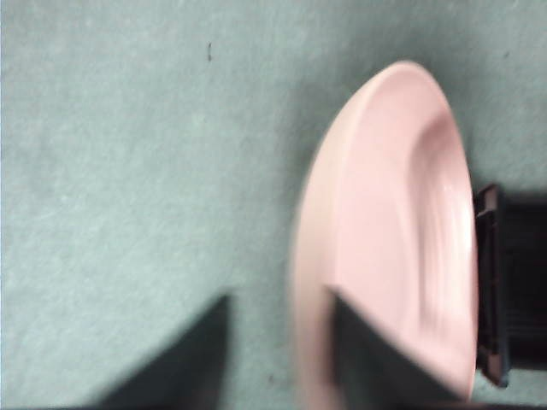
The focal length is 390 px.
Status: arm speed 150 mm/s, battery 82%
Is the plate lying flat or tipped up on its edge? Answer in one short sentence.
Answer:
The plate is tipped up on its edge.
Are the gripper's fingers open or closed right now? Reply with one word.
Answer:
Open
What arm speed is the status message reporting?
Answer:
150 mm/s
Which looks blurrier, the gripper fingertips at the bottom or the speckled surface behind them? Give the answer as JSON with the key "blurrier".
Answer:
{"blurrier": "gripper fingertips"}
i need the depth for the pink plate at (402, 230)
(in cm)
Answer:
20.6
